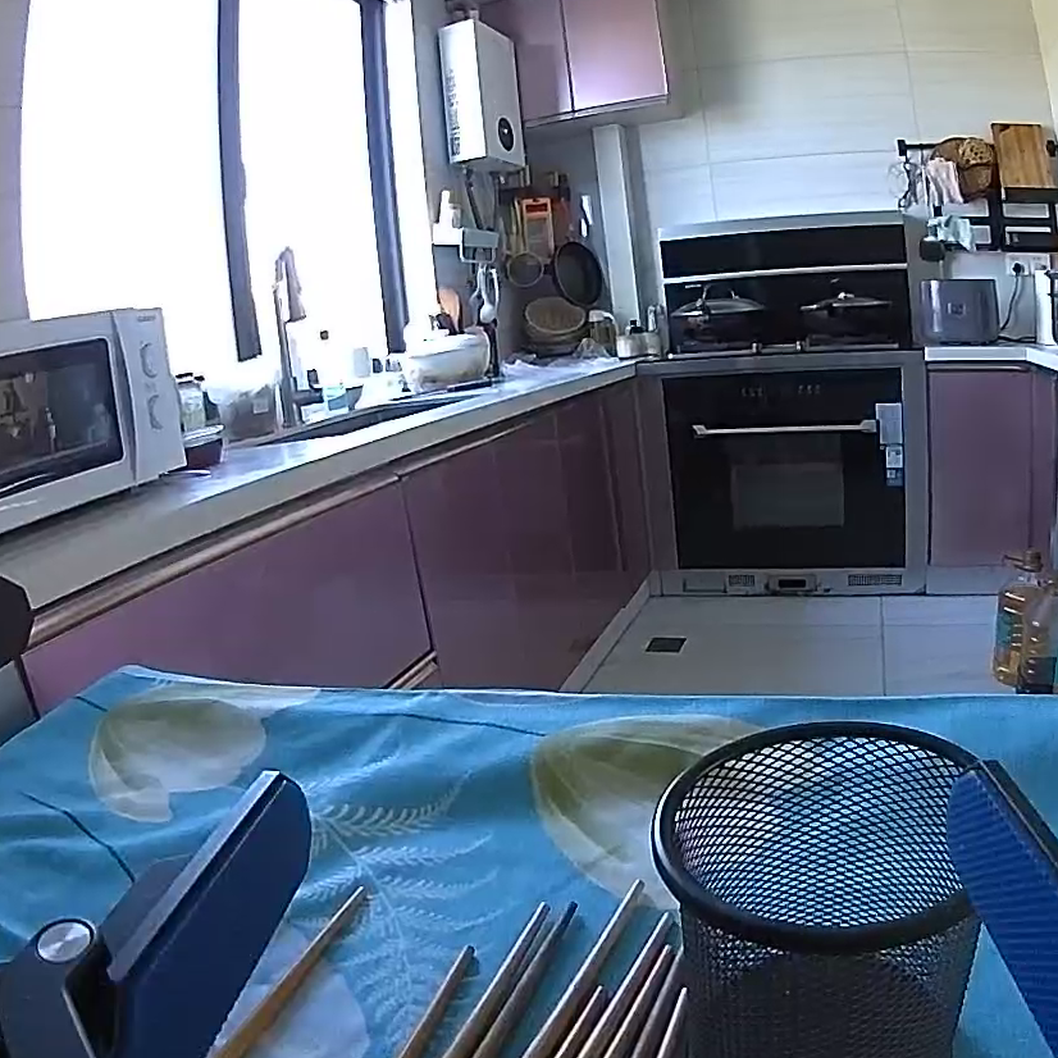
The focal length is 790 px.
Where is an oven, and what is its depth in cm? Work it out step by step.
Pixel: (793, 486)
Edges: (664, 474), (922, 470)
Size in the image = sqrt((922 - 664)^2 + (474 - 470)^2) = 258 px
Physical size ≈ 81.8 cm
Depth = focal length * physical size / size in the image = 790 * 81.8 / 258 = 250.5 cm
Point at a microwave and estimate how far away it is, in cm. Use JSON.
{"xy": [67, 410], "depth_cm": 79.0}
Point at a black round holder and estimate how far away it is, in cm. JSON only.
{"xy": [849, 1017], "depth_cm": 14.8}
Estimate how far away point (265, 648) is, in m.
0.894
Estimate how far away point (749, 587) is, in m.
2.563
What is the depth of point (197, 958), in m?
0.071
